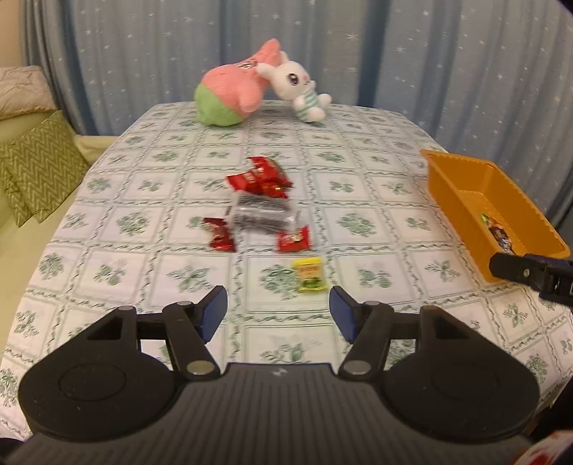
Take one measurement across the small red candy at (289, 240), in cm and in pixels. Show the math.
Real size ≈ 3.5 cm
Edges: (278, 242), (308, 237)
Size in the image = √((308 − 278)² + (242 − 237)²) = 30 px
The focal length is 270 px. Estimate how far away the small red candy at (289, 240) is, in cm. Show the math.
Distance = focal length × real size / size in the image = 270 × 3.5 / 30 = 31.5 cm
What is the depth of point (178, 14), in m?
0.68
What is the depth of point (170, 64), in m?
0.82
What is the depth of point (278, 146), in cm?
50.6
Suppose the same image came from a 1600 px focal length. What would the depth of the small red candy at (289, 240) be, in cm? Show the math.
Distance = focal length × real size / size in the image = 1600 × 3.5 / 30 = 186.7 cm
